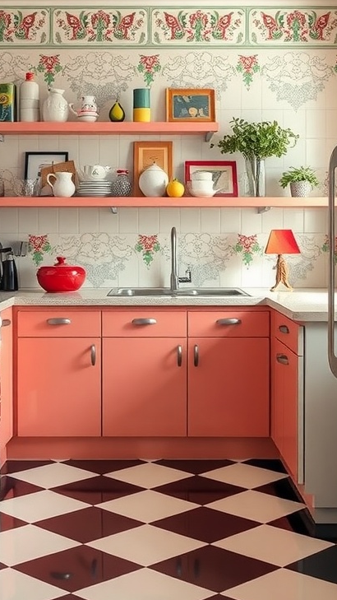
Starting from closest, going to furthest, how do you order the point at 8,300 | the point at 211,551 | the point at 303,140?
the point at 211,551
the point at 8,300
the point at 303,140

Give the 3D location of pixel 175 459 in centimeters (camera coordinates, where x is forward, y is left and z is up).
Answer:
(443, -4, -85)

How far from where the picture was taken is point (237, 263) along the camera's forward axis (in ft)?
16.1

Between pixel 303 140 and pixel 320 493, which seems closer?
pixel 320 493

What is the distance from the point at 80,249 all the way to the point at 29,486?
1.55 meters

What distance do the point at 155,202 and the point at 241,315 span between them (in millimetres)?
825

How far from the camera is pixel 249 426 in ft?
14.3

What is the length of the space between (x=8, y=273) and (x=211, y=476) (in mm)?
1618

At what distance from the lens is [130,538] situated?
10.7 ft

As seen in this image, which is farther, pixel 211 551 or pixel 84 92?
pixel 84 92

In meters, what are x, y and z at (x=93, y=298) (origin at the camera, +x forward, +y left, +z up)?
(4.29, 0.39, 0.01)

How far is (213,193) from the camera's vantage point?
4684 millimetres

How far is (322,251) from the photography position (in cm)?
492

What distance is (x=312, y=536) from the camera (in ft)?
10.9

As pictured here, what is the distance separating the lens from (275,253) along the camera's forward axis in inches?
183

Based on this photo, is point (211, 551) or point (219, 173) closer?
point (211, 551)

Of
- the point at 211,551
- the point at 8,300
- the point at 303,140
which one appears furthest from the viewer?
the point at 303,140

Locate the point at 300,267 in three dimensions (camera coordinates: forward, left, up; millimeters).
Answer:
(4924, -785, 192)

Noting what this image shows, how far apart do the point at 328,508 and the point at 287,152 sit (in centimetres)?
226

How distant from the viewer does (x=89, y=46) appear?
4829 millimetres

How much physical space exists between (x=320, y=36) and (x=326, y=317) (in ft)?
7.13

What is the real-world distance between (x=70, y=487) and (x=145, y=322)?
0.92 meters

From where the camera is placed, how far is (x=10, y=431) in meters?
4.22
